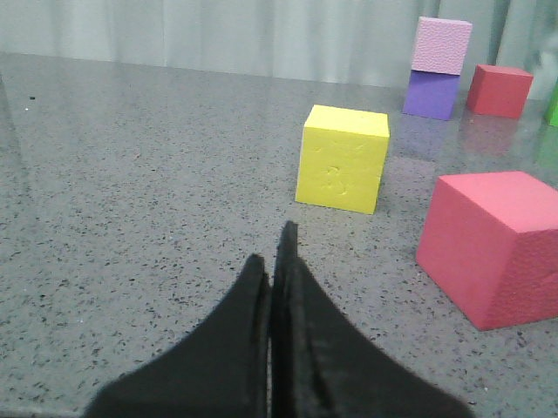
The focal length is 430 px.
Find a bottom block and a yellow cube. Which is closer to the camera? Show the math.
Bottom block: at (432, 91), depth ≈ 56.0 cm
Yellow cube: at (345, 141), depth ≈ 30.1 cm
Depths: 30.1 < 56.0
Closer: yellow cube
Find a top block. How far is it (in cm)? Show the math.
Pixel: (442, 38)
Endpoints: (415, 42), (466, 49)
Span in pixels = √((466 − 415)² + (49 − 42)²) = 51 px
Actual span ≈ 6.1 cm
Distance from the camera = focal length × actual span / span in pixels = 430 × 6.1 / 51 = 51.4 cm
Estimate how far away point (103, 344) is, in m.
0.19
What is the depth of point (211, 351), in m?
0.07
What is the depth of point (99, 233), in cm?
27.0
